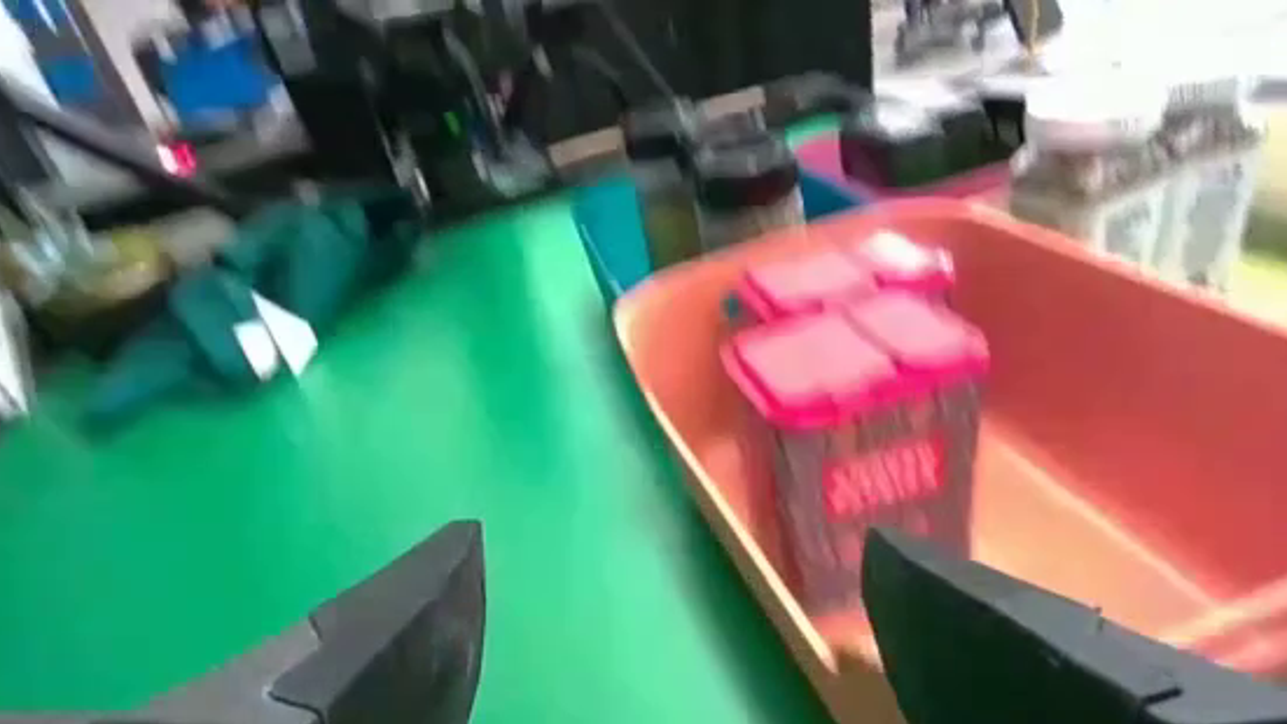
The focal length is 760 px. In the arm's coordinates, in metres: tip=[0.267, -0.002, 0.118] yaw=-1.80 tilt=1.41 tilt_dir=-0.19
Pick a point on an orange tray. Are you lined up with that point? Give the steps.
Orange tray: pixel (1162, 503)
Going straight down, the gripper lands: below the picture
Offset right in the picture ≈ 0.141 m
Offset up in the picture ≈ 0.104 m
Picture right, in the arm's axes = (cos(yaw), sin(yaw)) = (cos(-1.80), sin(-1.80)) = (-0.227, -0.974)
Picture up, in the arm's axes = (-sin(yaw), cos(yaw)) = (0.974, -0.227)
Move = offset right × picture right + offset up × picture up = 0.141 × (-0.227, -0.974) + 0.104 × (0.974, -0.227) = (0.069, -0.161) m
New position = tip + move = (0.267, -0.002) + (0.069, -0.161) = (0.336, -0.163) m
Distance to move = √(0.069² + (-0.161)²) = 0.175 m
Lined up (within 0.02 m)? 0.175 ≥ 0.02, so no
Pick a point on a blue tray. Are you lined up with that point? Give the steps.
Blue tray: pixel (606, 206)
Going straight down, the gripper lands: below the picture
Offset right in the picture ≈ -0.023 m
Offset up in the picture ≈ 0.383 m
Picture right, in the arm's axes = (cos(yaw), sin(yaw)) = (cos(-1.80), sin(-1.80)) = (-0.227, -0.974)
Picture up, in the arm's axes = (-sin(yaw), cos(yaw)) = (0.974, -0.227)
Move = offset right × picture right + offset up × picture up = -0.023 × (-0.227, -0.974) + 0.383 × (0.974, -0.227) = (0.378, -0.065) m
New position = tip + move = (0.267, -0.002) + (0.378, -0.065) = (0.645, -0.067) m
Distance to move = √(0.378² + (-0.065)²) = 0.384 m
Lined up (within 0.02 m)? 0.384 ≥ 0.02, so no
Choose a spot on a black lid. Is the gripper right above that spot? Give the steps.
Black lid: pixel (746, 171)
Going straight down, the gripper lands: below the picture
Offset right in the picture ≈ 0.046 m
Offset up in the picture ≈ 0.235 m
Picture right, in the arm's axes = (cos(yaw), sin(yaw)) = (cos(-1.80), sin(-1.80)) = (-0.227, -0.974)
Picture up, in the arm's axes = (-sin(yaw), cos(yaw)) = (0.974, -0.227)
Move = offset right × picture right + offset up × picture up = 0.046 × (-0.227, -0.974) + 0.235 × (0.974, -0.227) = (0.218, -0.098) m
New position = tip + move = (0.267, -0.002) + (0.218, -0.098) = (0.485, -0.100) m
Distance to move = √(0.218² + (-0.098)²) = 0.239 m
Lined up (within 0.02 m)? 0.239 ≥ 0.02, so no
